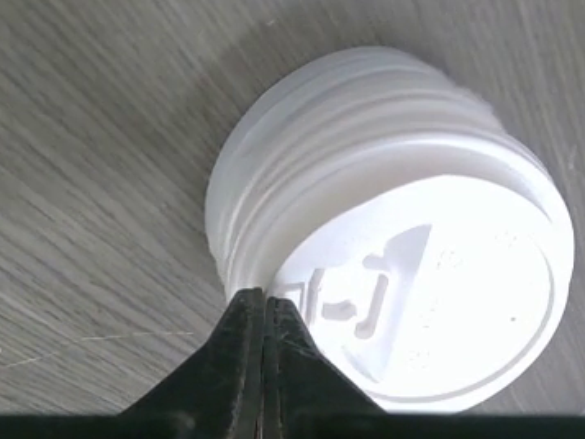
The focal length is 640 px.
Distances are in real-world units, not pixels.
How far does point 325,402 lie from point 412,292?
0.242 feet

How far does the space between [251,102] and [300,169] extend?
3.6 centimetres

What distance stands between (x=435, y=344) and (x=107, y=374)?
10.7 centimetres

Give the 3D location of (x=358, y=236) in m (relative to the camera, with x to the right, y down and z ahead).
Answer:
(0.014, 0.004, 0.141)

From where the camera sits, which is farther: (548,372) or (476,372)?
(548,372)

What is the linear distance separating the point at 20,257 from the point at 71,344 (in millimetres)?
37

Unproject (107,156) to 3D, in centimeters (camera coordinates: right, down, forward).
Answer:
(-4.7, -1.6, 16.3)

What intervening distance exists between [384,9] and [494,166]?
61 mm

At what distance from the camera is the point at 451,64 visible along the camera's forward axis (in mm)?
201

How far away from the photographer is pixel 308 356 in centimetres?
10.1

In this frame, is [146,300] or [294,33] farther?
[146,300]

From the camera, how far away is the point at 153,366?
0.21 m

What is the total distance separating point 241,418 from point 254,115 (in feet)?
0.36

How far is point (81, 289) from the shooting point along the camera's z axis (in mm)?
183

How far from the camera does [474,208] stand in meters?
0.14

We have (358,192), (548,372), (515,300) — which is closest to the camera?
(358,192)

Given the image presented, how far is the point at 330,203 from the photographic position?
0.14m

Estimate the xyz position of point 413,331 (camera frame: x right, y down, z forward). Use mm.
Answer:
(30, 28, 159)

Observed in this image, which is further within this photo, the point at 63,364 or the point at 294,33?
the point at 63,364

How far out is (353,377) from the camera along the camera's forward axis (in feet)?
0.54

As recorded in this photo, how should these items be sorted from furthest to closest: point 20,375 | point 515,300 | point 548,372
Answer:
point 548,372, point 20,375, point 515,300

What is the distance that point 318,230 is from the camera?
13.8 cm

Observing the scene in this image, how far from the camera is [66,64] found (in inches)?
5.74
